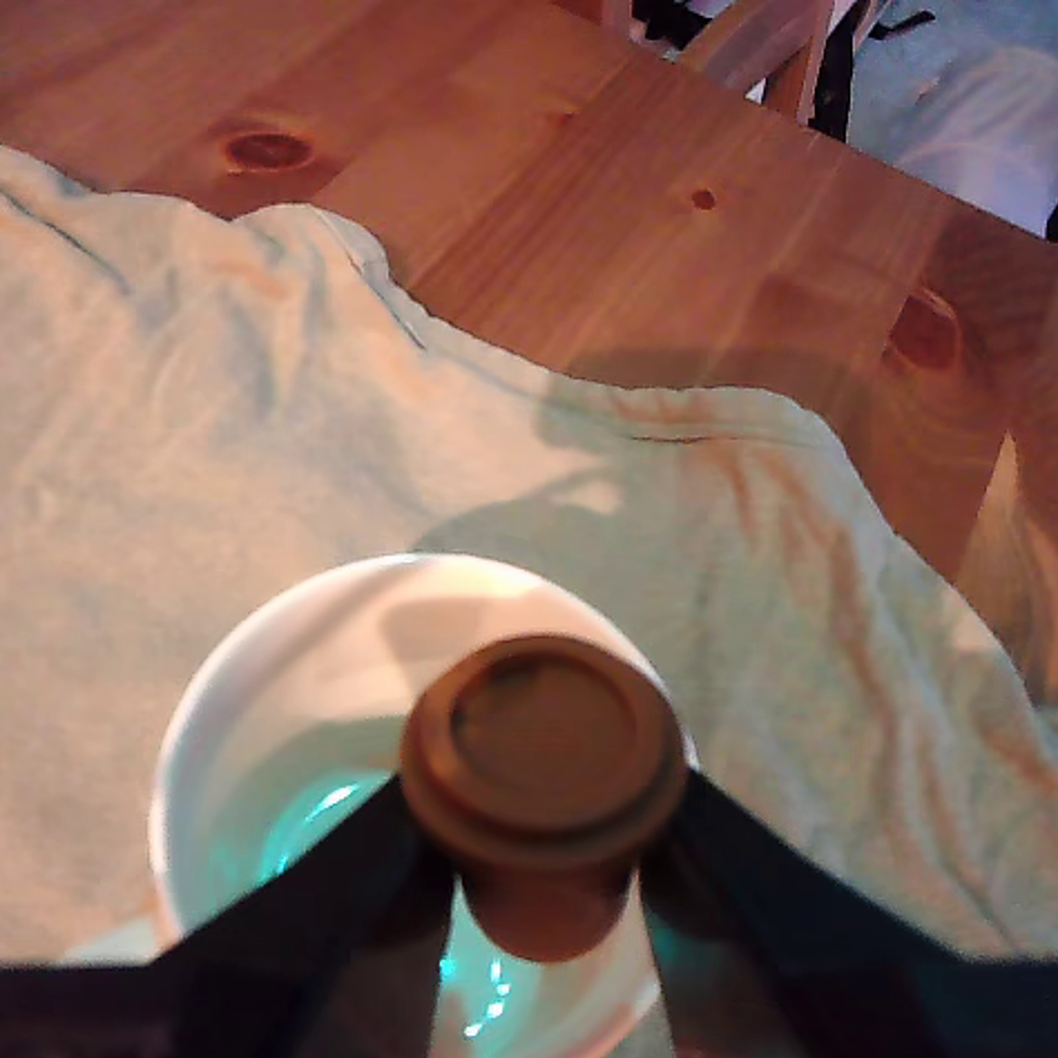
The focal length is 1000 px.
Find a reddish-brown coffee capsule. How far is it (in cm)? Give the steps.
Position in the image: (541, 760)
Edge pixels: (476, 651), (624, 898)
Size in the image = √((624 − 476)² + (898 − 651)²) = 288 px
Physical size ≈ 2.9 cm
Distance from the camera = focal length × physical size ÷ size in the image = 1000 × 2.9 ÷ 288 = 10.1 cm
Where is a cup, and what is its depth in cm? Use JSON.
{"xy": [282, 737], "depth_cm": 17.2}
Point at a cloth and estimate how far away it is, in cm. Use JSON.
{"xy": [88, 422], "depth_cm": 25.9}
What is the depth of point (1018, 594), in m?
0.29
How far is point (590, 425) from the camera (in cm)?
28.5
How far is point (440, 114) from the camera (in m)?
0.36
